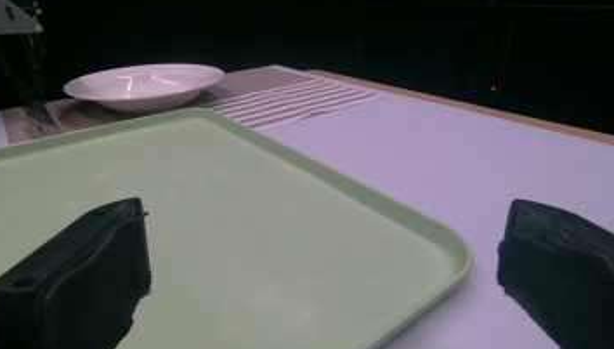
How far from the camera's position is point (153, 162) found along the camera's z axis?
34.7 cm

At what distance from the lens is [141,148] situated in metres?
0.379

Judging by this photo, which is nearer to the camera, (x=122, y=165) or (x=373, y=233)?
(x=373, y=233)

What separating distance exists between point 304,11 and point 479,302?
1.058 meters

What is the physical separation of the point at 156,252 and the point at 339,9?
1.164m

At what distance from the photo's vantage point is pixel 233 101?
1.771 feet

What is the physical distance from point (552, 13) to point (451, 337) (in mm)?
1271

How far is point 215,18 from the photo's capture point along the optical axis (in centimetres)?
90.1

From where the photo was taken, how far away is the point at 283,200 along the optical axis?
0.284 m

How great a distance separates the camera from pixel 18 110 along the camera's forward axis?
20.49 inches

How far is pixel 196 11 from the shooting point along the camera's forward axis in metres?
0.860

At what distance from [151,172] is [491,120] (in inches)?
15.27

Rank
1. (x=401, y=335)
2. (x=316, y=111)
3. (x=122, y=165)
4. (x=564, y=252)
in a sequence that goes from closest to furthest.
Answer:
(x=564, y=252) → (x=401, y=335) → (x=122, y=165) → (x=316, y=111)

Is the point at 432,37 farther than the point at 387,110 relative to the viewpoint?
Yes

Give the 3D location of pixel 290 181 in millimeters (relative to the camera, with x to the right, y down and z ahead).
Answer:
(-14, 6, 313)

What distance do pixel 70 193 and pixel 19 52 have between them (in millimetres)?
258

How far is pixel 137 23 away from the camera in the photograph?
77.4 centimetres

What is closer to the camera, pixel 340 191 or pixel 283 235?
pixel 283 235

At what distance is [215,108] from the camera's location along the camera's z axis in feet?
1.677

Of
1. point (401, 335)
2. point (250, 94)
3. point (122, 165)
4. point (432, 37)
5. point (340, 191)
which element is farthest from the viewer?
point (432, 37)

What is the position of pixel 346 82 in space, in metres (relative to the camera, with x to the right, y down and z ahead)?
(0.064, -0.154, 0.641)

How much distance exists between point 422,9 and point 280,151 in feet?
3.870

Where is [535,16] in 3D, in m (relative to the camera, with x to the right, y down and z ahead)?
(0.674, -0.467, 1.160)
